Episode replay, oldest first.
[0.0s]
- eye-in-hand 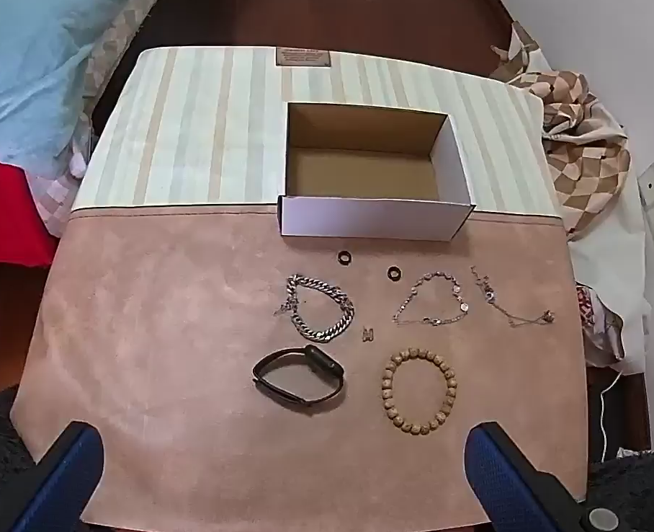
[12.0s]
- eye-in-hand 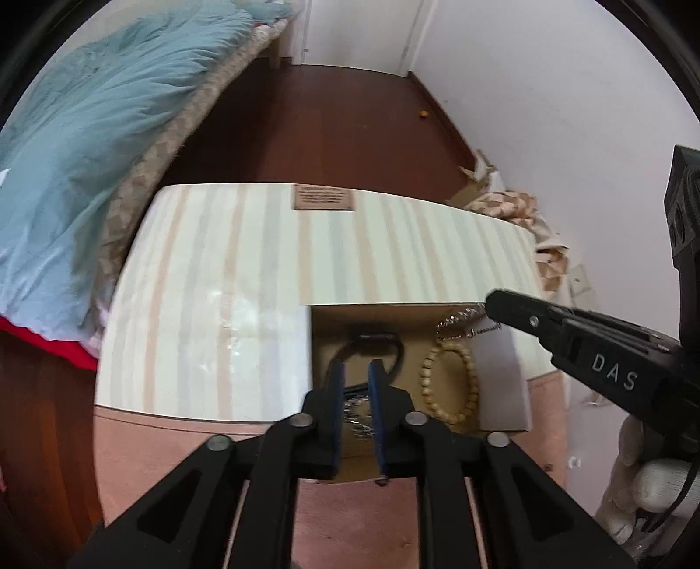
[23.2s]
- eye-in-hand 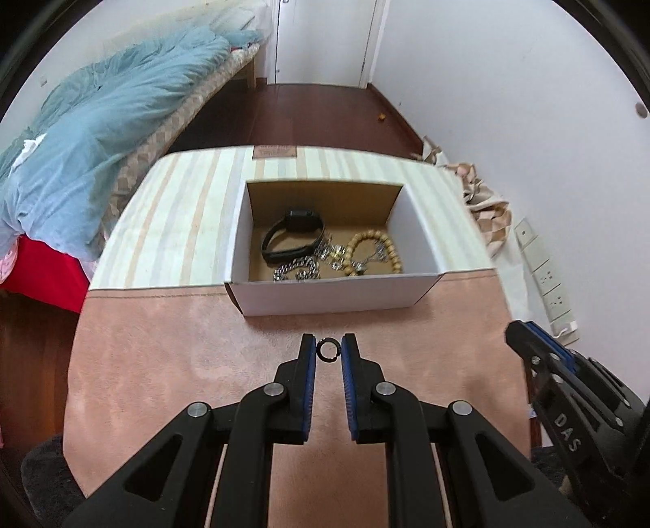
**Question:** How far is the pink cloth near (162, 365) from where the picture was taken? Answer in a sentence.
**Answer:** The distance from the camera to the pink cloth near (162, 365) is 19.4 cm.

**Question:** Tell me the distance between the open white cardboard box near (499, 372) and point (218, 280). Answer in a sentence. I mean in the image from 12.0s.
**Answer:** The distance from the open white cardboard box near (499, 372) to point (218, 280) is 28.8 cm.

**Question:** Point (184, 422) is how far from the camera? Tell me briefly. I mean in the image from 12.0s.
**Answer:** Point (184, 422) is at a depth of 18.7 cm.

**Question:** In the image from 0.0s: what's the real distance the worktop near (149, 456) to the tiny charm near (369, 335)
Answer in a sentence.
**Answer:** A string stretched from the worktop near (149, 456) to the tiny charm near (369, 335) would measure 22.5 cm.

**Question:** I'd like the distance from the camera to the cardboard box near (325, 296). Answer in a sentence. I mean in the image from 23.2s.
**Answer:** In camera coordinates, the cardboard box near (325, 296) has a depth of 20.7 cm.

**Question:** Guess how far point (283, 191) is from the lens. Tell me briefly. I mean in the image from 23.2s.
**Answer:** Point (283, 191) lies at roughly 24.9 cm from the camera.

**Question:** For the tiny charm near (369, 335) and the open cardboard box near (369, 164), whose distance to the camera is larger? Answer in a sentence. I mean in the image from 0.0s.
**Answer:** Of the tiny charm near (369, 335) and the open cardboard box near (369, 164), the more remote from the camera is the open cardboard box.

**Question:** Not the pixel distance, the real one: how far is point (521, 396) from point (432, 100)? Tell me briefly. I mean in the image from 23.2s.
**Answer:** The straight-line distance between point (521, 396) and point (432, 100) is 143.6 cm.

